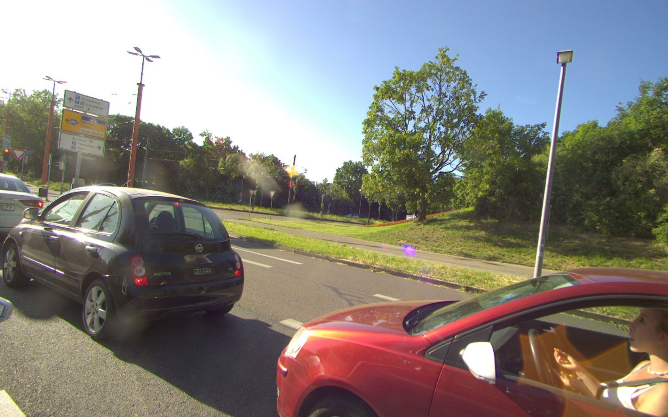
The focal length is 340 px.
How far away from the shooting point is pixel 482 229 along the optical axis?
65.9ft

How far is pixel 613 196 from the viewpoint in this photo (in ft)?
59.3

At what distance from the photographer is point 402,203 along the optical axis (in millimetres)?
41348

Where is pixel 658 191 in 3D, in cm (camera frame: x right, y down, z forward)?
(1519, -121, 1617)

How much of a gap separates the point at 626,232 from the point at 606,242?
1.25m

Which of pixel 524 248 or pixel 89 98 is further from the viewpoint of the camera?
pixel 89 98

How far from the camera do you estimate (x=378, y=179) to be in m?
21.5

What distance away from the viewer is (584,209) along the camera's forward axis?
17.6m

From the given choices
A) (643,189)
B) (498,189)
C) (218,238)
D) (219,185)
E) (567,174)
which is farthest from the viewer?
(219,185)

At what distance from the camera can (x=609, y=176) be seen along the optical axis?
1838 cm

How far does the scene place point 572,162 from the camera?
20272 mm

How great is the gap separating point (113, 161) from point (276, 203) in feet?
105

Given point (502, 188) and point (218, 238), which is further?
point (502, 188)

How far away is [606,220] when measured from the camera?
16659 mm

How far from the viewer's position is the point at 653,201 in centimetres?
1569

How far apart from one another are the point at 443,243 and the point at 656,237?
9.33 meters

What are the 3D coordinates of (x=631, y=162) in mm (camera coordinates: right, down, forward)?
(15551, -2806, 18001)

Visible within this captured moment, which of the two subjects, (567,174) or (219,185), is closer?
(567,174)

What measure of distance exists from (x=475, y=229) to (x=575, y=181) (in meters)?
5.84

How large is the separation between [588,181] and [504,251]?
283 inches

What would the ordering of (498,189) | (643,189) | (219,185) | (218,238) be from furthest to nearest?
(219,185) > (498,189) > (643,189) > (218,238)

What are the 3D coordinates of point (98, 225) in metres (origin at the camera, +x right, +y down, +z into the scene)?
(-2.83, 0.09, 4.11)

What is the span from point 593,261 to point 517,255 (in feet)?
9.36
